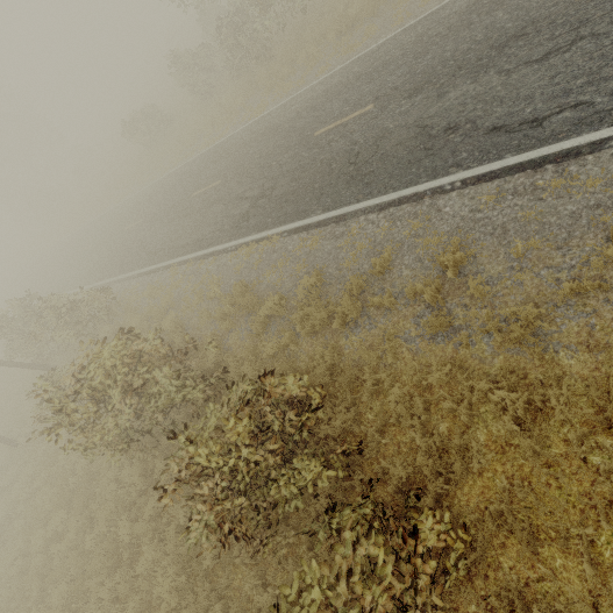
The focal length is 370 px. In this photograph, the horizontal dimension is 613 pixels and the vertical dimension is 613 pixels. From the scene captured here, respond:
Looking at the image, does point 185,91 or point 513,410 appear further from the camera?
point 185,91

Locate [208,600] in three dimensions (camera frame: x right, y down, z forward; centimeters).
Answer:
(-181, 539, 717)

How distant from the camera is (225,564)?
7.08m

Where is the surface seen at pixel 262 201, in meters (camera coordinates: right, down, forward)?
(-1.50, -3.55, 12.27)

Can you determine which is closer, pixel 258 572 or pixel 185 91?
pixel 258 572

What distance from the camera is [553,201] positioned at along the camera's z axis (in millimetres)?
6280

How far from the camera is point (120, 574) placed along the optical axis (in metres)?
8.93

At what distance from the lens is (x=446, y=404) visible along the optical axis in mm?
5902

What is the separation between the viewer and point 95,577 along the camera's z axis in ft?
29.0

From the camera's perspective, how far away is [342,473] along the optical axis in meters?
6.26

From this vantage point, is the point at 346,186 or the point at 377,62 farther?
the point at 377,62

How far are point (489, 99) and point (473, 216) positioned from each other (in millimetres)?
2894

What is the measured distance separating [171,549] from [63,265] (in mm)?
26717

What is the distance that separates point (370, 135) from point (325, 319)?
545 centimetres

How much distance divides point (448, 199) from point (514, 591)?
20.7 ft

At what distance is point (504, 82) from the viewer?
7.75 metres

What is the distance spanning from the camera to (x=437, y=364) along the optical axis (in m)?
6.48

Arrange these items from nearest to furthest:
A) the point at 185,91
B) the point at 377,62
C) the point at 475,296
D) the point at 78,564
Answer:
the point at 475,296 < the point at 78,564 < the point at 377,62 < the point at 185,91

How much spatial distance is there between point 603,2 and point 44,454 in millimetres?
21264

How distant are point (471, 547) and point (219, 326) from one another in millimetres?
7860

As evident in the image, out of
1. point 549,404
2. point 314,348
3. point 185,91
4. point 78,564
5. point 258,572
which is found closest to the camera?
point 549,404
